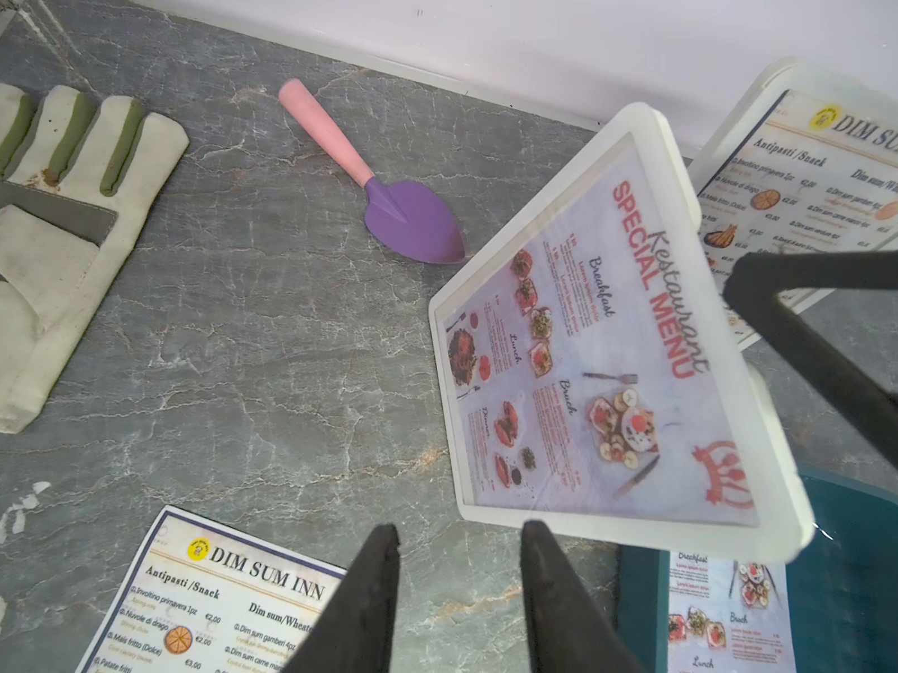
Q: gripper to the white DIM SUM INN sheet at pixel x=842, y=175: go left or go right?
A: right
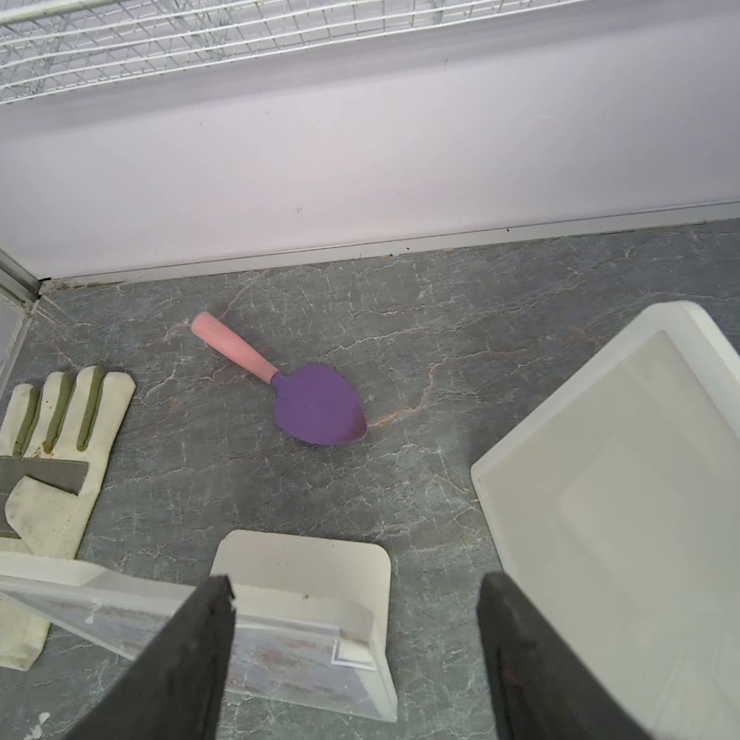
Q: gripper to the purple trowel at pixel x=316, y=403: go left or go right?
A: left
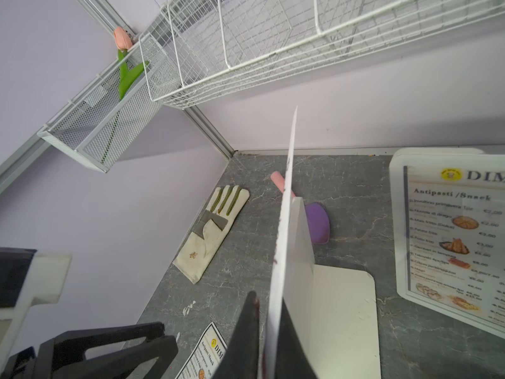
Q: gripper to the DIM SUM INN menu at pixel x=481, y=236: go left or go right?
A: right
